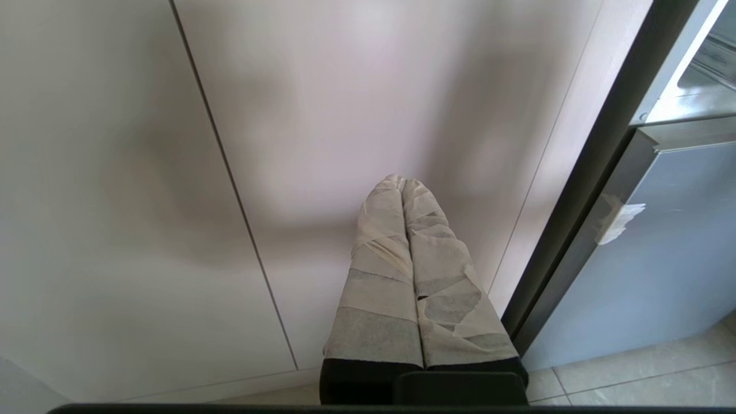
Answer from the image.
From where the picture was taken, the spot at (618, 384) is about 106 centimetres away.
Looking through the camera, the spot at (384, 69) is about 42 centimetres away.
Measured from the camera, the spot at (621, 321) sits behind the spot at (303, 76) by 52 centimetres.
